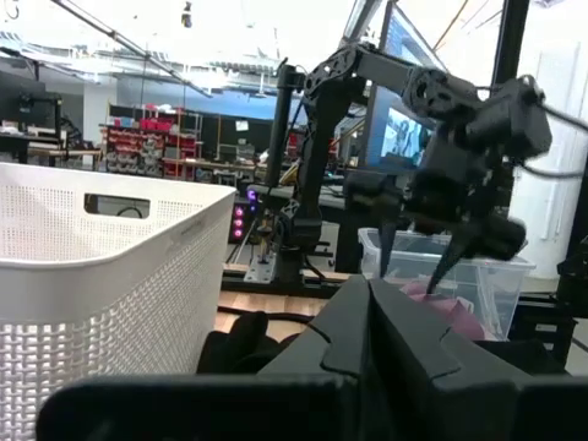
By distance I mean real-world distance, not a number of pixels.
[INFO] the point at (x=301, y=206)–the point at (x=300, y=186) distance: 3.7 cm
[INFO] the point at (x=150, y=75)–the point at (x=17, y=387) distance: 562.0 cm
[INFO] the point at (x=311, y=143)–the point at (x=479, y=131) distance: 35.0 cm
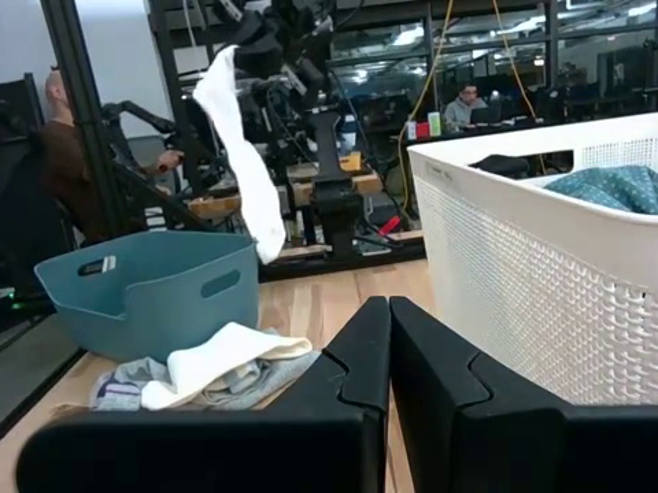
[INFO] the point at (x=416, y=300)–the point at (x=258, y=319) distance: 21.2 cm
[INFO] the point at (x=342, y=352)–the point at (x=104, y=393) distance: 40.9 cm
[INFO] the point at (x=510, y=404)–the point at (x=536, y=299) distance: 17.1 cm
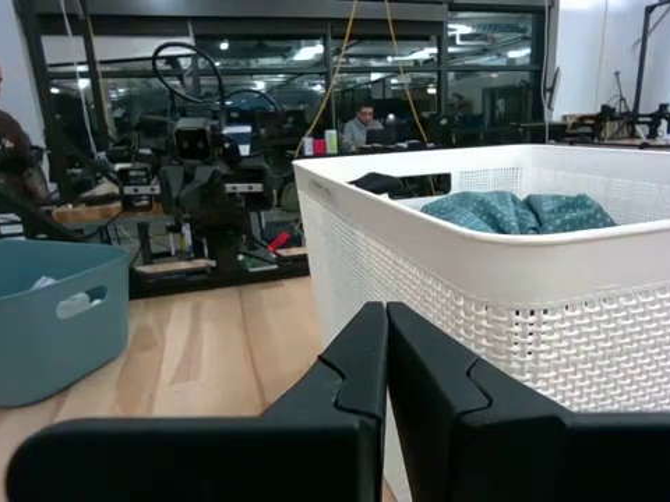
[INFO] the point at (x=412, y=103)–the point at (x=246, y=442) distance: 435.2 cm
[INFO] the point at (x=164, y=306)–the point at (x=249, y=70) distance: 349.8 cm
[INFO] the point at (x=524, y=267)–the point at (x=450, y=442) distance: 10.1 cm
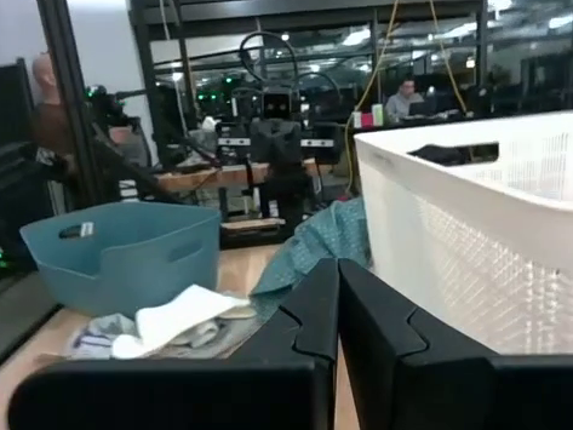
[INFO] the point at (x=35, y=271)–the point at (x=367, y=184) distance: 66.2 cm
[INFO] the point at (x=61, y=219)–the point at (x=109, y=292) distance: 22.1 cm
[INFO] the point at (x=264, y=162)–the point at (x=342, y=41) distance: 359.9 cm
